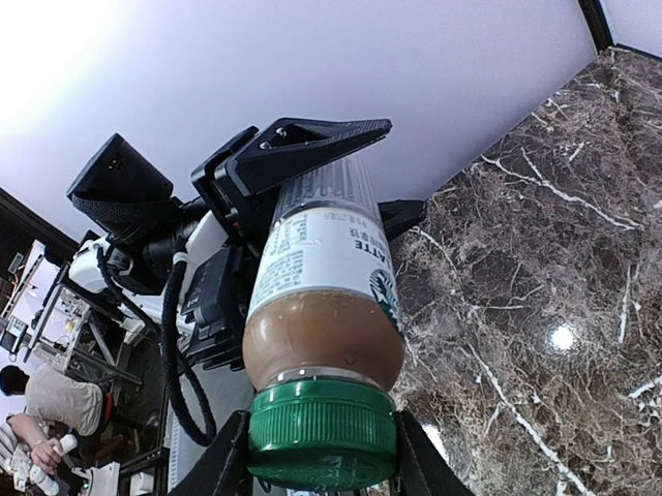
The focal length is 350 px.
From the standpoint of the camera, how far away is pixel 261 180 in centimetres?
17.1

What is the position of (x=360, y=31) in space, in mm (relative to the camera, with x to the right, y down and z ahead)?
(55, -308, 435)

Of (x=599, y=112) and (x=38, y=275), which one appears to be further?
(x=38, y=275)

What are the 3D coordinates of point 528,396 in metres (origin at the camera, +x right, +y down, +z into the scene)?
(0.206, 0.147, 0.291)

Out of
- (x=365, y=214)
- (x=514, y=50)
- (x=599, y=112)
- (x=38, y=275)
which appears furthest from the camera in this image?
(x=38, y=275)

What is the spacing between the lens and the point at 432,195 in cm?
55.3

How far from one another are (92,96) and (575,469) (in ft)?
2.435

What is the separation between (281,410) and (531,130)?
0.562m

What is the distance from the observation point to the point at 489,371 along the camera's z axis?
1.108ft

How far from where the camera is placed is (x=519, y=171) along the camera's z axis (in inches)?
17.70

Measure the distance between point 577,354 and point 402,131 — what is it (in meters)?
0.410

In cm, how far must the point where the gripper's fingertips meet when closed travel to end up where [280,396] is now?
2.3

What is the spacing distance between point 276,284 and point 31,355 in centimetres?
335.6

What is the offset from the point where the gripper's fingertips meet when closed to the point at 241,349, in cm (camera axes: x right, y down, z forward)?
(-3.2, -1.2, 4.0)

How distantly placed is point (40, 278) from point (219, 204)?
3.870m

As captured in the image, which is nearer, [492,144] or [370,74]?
[370,74]

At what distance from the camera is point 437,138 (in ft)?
1.802

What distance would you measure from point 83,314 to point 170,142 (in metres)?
3.284

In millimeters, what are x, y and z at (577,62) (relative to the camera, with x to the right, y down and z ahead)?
(480, -349, 478)

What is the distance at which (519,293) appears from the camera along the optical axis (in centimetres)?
36.0

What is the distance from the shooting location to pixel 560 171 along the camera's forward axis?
0.395 m

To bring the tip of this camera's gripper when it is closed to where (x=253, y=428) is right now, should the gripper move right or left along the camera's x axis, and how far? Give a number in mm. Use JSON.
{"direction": "left", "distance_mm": 17}

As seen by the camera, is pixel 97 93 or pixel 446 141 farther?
pixel 446 141

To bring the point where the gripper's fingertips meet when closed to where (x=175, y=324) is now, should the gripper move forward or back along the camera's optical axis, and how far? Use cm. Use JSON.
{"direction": "forward", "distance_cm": 4.3}

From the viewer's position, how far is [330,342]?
9.2 cm

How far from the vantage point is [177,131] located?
484 millimetres

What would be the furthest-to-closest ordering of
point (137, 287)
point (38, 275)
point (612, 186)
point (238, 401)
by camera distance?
1. point (38, 275)
2. point (238, 401)
3. point (612, 186)
4. point (137, 287)
